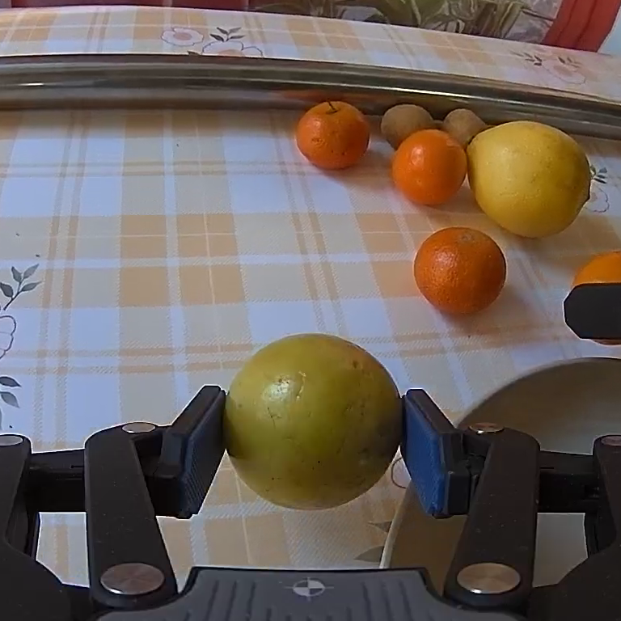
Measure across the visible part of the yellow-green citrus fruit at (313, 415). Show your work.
Actual size ≈ 4.1 cm
Edges: (313, 333), (313, 509)
Apparent size = 509 - 333 = 176 px
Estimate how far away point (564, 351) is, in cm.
24.4
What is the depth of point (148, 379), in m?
0.20
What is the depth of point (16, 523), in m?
0.07
